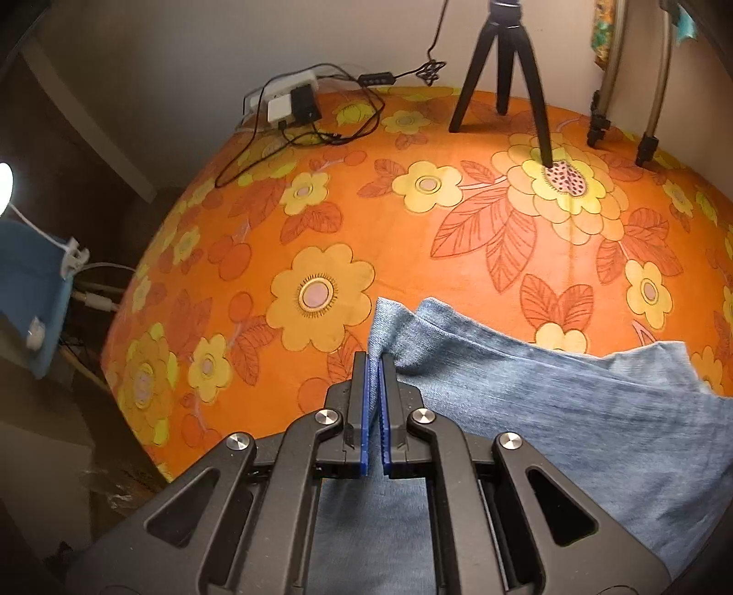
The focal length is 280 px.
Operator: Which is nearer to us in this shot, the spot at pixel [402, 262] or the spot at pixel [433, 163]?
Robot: The spot at pixel [402, 262].
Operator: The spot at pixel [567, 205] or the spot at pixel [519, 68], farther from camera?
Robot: The spot at pixel [519, 68].
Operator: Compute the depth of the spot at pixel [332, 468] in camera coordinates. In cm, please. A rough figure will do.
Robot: 6 cm.
